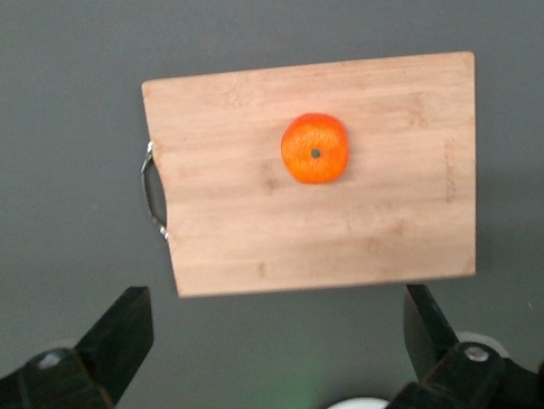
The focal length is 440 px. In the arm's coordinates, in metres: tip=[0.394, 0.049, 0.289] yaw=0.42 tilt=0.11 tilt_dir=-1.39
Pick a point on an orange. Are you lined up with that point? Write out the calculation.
Orange: at (315, 148)
Spot straight below the gripper: (301, 170)
Offset right in the picture ~ 0.012 m
Offset up in the picture ~ 0.020 m
Picture right, in the arm's axes = (cos(yaw), sin(yaw)) = (cos(0.42), sin(0.42)) = (0.913, 0.408)
Picture up, in the arm's axes = (-sin(yaw), cos(yaw)) = (-0.408, 0.913)
Move = offset right * picture right + offset up * picture up = 0.012 * (0.913, 0.408) + 0.020 * (-0.408, 0.913) = (0.003, 0.023) m
Goal = tip + move = (0.394, 0.049) + (0.003, 0.023) = (0.397, 0.072) m
Distance to move = sqrt(0.003**2 + 0.023**2) = 0.023 m
Lined up (within 0.02 m)? 0.023 >= 0.02, so no
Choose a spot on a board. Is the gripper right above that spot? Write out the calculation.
Board: at (237, 179)
Spot straight below the gripper: (301, 170)
Offset right in the picture ~ -0.069 m
Offset up in the picture ~ -0.023 m
Picture right, in the arm's axes = (cos(yaw), sin(yaw)) = (cos(0.42), sin(0.42)) = (0.913, 0.408)
Picture up, in the arm's axes = (-sin(yaw), cos(yaw)) = (-0.408, 0.913)
Move = offset right * picture right + offset up * picture up = -0.069 * (0.913, 0.408) + (-0.023) * (-0.408, 0.913) = (-0.054, -0.049) m
Goal = tip + move = (0.394, 0.049) + (-0.054, -0.049) = (0.340, 0.000) m
Distance to move = sqrt((-0.054)**2 + (-0.049)**2) = 0.073 m
Lined up (within 0.02 m)? 0.073 >= 0.02, so no
